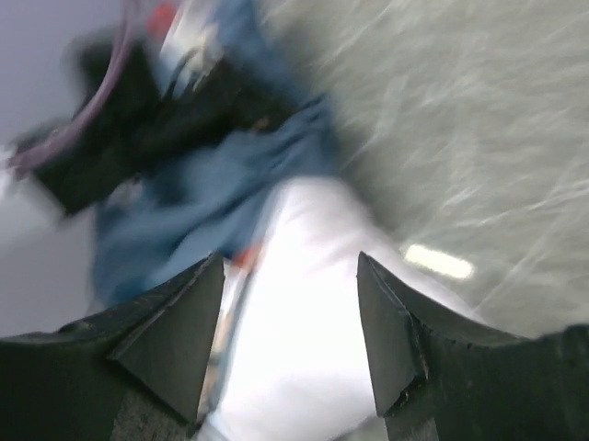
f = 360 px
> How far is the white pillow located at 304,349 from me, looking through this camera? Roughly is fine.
Roughly 28 centimeters.
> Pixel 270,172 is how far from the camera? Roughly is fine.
35 centimeters or so.
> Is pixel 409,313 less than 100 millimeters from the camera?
Yes.
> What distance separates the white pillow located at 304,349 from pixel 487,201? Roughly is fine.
They're about 28 centimeters apart.
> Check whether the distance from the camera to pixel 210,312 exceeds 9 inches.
No.
